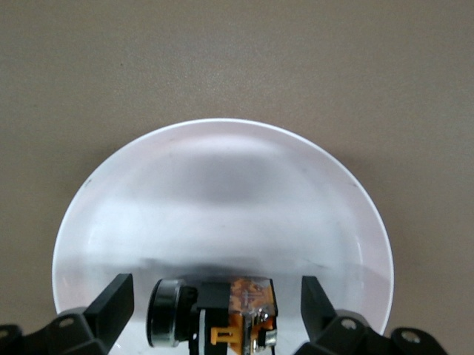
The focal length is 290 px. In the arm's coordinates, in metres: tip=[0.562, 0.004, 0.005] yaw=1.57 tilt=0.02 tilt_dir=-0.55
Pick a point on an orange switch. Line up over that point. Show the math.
Orange switch: at (235, 335)
Going straight down, the gripper lands at: (220, 282)
Error right in the picture: about 0.009 m
Error up in the picture: about -0.009 m
Picture right, in the arm's axes = (cos(yaw), sin(yaw)) = (cos(1.57), sin(1.57)) = (0.001, 1.000)
Picture up, in the arm's axes = (-sin(yaw), cos(yaw)) = (-1.000, 0.001)
Move = error right * picture right + error up * picture up = 0.009 * (0.001, 1.000) + (-0.009) * (-1.000, 0.001) = (0.009, 0.009) m
Goal = tip + move = (0.562, 0.004) + (0.009, 0.009) = (0.571, 0.013) m
Length of the move = sqrt(0.009^2 + 0.009^2) = 0.013 m
Already lined up (within 0.02 m)? 0.013 < 0.02, so yes
